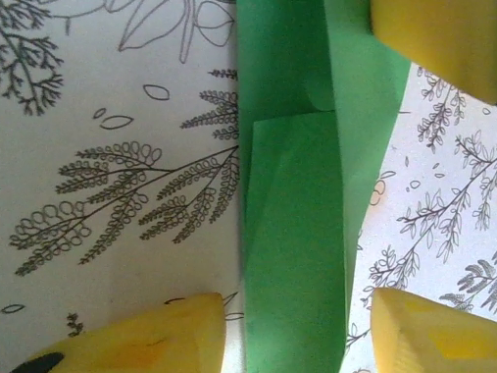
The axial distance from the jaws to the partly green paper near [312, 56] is 0.026 metres.
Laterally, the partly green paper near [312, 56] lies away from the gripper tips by 0.003 metres right.
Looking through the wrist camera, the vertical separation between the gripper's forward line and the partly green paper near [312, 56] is 0.056 metres up.
